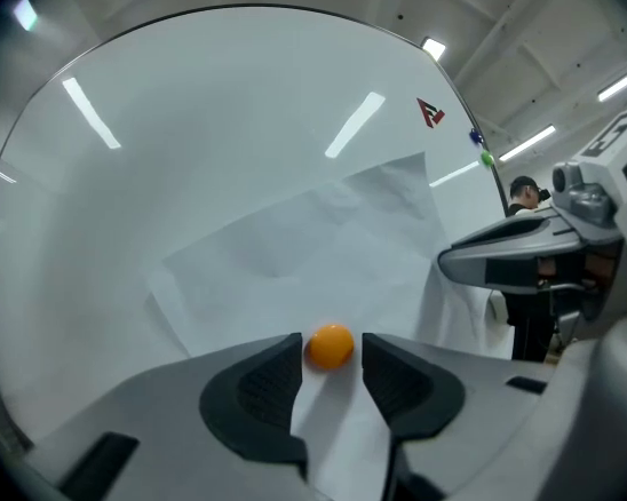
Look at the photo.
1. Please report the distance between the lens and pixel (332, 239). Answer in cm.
~11.8 cm.
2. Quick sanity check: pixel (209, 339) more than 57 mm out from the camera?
Yep.
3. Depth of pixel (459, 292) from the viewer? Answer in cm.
~13.5 cm.
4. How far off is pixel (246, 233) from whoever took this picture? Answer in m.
~0.109 m.
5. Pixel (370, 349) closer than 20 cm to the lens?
Yep.
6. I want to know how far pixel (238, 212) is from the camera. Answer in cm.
~11.0 cm.
